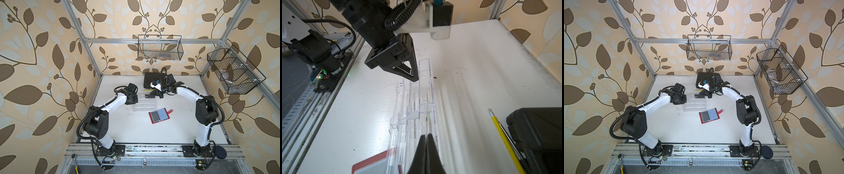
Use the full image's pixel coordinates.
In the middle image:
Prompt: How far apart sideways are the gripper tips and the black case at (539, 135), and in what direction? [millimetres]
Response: right: 199mm

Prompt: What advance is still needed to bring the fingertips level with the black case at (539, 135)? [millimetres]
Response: roughly 54mm

